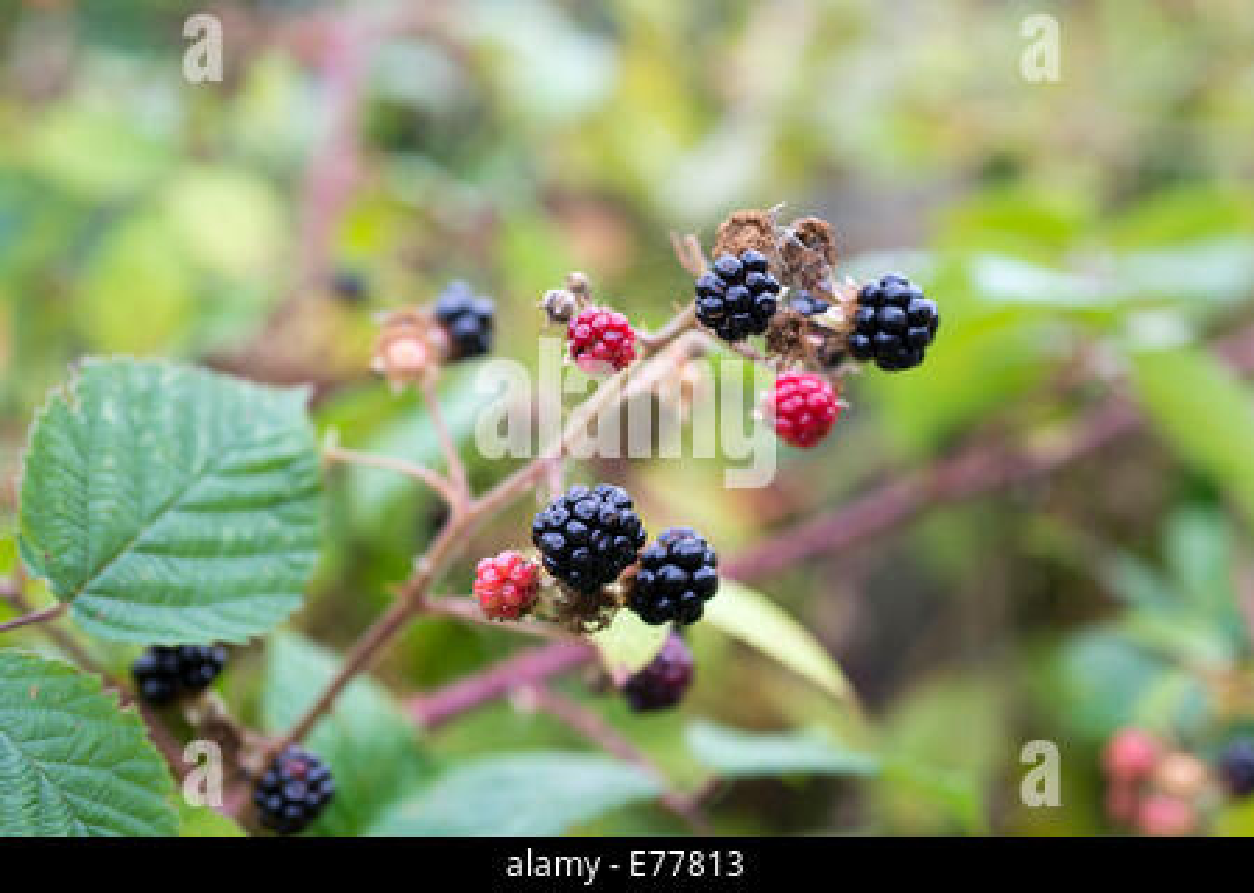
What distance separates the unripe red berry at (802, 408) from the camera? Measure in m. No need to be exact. about 0.28 m
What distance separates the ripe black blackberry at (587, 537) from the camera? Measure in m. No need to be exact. about 0.26 m
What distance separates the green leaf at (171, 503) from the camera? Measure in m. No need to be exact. about 0.31 m
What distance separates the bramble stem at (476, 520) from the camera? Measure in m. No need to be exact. about 0.30 m
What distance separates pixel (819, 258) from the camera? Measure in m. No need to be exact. about 0.28 m
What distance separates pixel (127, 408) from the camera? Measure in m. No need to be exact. about 0.31 m
